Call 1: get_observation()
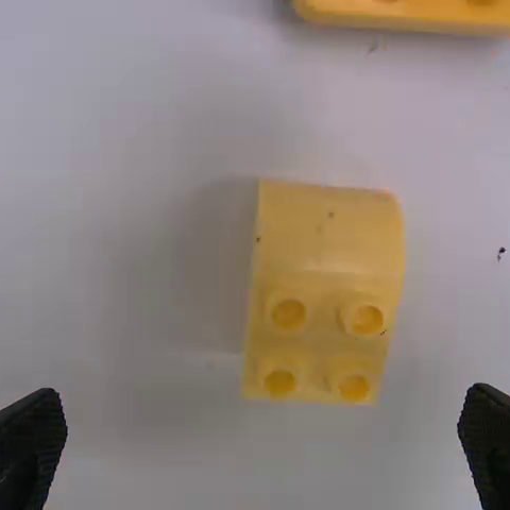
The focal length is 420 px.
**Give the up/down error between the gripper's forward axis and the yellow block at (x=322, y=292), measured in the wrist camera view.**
2.9 centimeters up.

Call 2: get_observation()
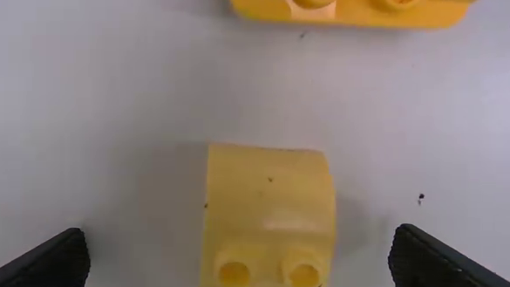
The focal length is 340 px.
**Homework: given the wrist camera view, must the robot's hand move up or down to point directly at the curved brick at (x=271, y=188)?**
Up.

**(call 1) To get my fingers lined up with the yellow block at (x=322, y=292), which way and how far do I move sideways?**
1.2 centimeters to the right.

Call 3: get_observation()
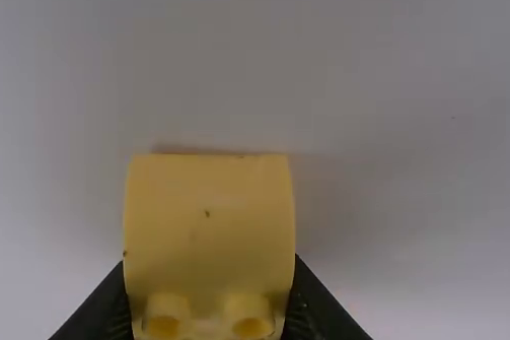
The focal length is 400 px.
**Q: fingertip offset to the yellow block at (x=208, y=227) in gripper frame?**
0.0 centimeters to the left, 2.6 centimeters up and 1.3 centimeters back.

